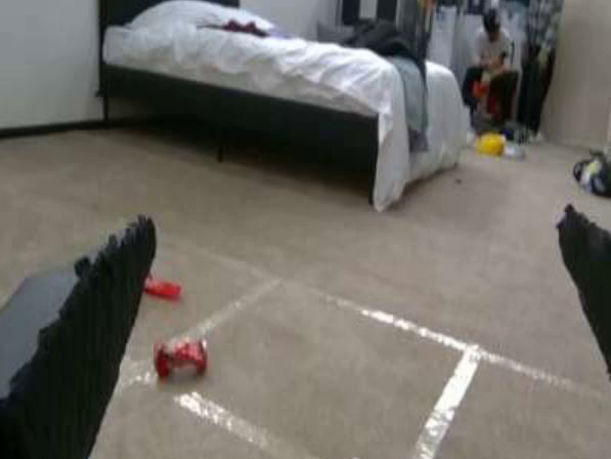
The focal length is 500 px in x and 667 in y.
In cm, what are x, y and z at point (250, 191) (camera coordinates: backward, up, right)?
(-250.0, 14.7, -27.1)

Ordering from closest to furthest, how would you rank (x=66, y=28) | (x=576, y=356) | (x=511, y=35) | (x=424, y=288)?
(x=576, y=356) → (x=424, y=288) → (x=66, y=28) → (x=511, y=35)

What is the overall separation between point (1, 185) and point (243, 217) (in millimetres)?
1029

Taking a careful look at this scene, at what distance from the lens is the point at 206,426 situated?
98.3 centimetres

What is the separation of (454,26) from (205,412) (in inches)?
206.79

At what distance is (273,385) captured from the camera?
1124 millimetres

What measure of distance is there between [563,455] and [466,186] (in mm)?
2205

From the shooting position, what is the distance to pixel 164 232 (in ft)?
6.111

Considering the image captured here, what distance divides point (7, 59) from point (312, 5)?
3.455 meters

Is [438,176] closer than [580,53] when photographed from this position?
Yes

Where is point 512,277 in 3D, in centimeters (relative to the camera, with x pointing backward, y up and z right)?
(-185.8, -13.3, 78.4)

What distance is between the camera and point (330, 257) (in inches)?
71.83

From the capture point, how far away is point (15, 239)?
1677 millimetres

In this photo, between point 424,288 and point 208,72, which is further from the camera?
point 208,72

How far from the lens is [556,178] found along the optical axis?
371.7 centimetres

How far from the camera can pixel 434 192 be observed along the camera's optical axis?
2.885 meters

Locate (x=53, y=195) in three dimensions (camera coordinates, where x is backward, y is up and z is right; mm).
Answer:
(-2112, 109, -1049)

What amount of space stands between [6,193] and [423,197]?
2.003m

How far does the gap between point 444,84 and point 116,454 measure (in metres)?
2.745

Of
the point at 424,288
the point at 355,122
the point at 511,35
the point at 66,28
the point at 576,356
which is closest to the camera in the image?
the point at 576,356

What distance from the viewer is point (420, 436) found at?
3.320 ft

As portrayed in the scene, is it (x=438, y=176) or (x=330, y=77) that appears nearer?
(x=330, y=77)

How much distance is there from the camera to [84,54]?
10.468 ft
